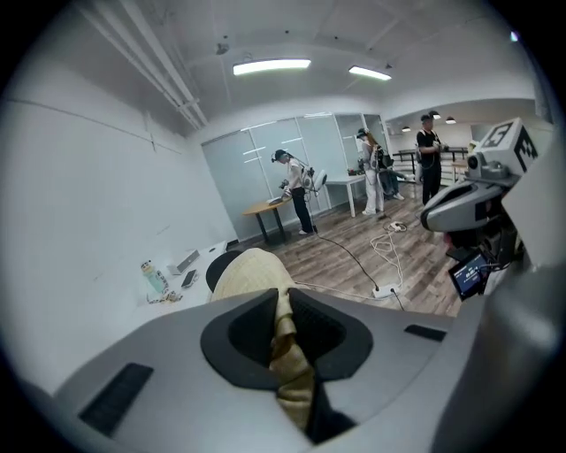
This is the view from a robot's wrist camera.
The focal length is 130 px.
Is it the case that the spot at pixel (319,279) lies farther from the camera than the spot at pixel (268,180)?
No
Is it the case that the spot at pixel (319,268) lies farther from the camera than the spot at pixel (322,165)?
No
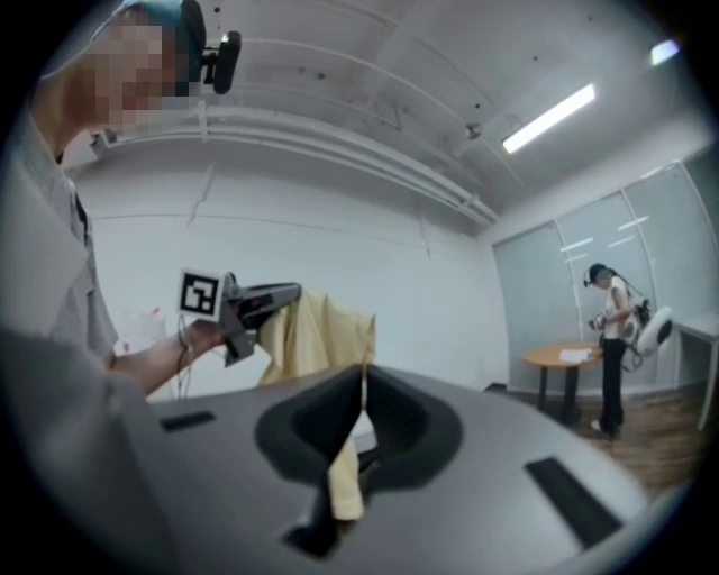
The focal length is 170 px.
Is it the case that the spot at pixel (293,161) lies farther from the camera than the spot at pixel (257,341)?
Yes
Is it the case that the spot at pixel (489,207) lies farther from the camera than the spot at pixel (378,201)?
Yes
